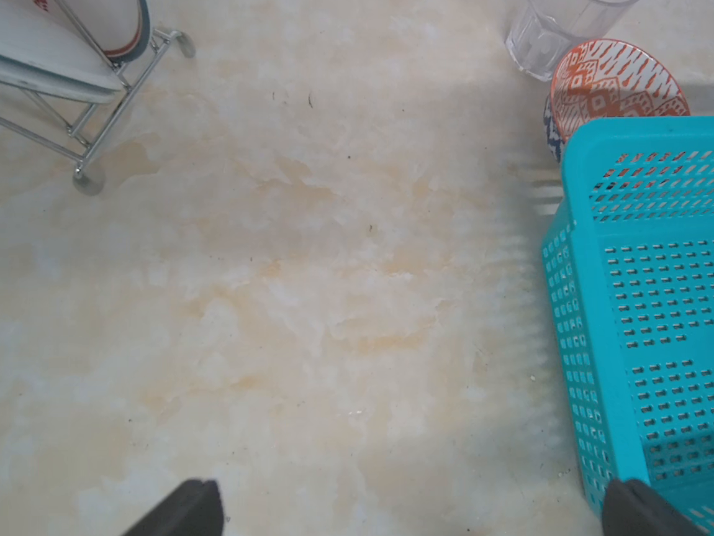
vertical distance from gripper axis to the orange-patterned bowl at (614, 79) (end-effector frame)? Roughly is fine.
Answer: 5 centimeters up.
The orange-patterned bowl at (614, 79) — how far ahead of the fingertips along the approach axis? Roughly is fine.
Answer: Around 29 centimeters.
Should the hand be moved left or right to match up with the orange-patterned bowl at (614, 79)?
Answer: Right.
